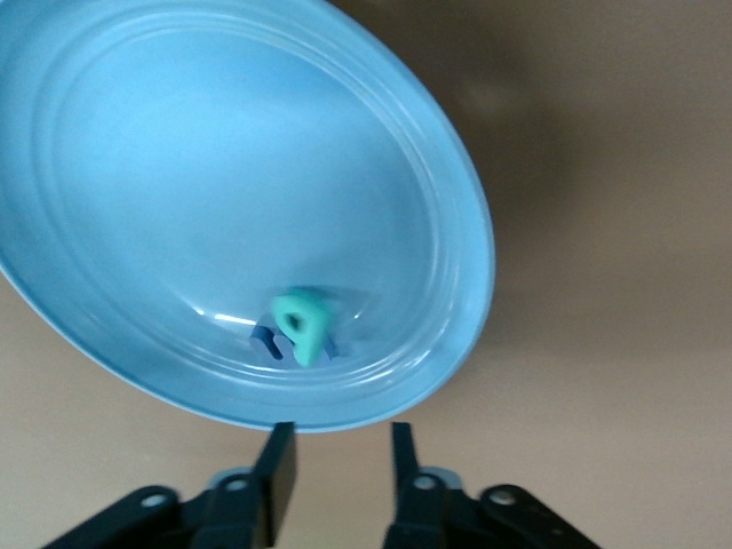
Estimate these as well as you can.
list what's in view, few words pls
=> plate, two small letter-like pieces, gripper jaws, plain tan surface
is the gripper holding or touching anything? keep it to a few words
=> nothing held, jaws open
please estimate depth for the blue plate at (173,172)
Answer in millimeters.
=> 161 mm
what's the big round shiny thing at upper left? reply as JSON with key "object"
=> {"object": "plate"}
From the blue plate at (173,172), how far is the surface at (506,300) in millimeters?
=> 139 mm
